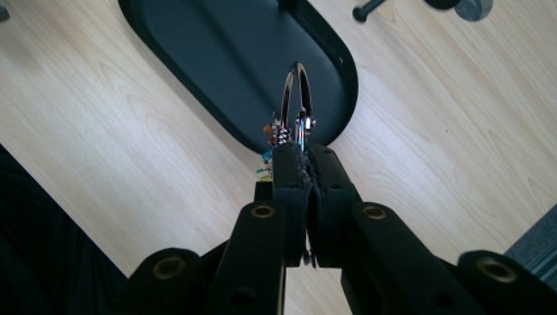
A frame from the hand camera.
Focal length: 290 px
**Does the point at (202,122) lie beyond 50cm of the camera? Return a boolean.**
false

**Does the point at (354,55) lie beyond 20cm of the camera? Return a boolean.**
true

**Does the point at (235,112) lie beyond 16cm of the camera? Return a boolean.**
true

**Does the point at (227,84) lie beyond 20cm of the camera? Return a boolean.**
true

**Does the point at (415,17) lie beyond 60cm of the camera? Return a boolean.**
false

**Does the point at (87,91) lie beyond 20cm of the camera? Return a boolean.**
true

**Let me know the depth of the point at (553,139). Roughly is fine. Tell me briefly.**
The depth is 35cm.

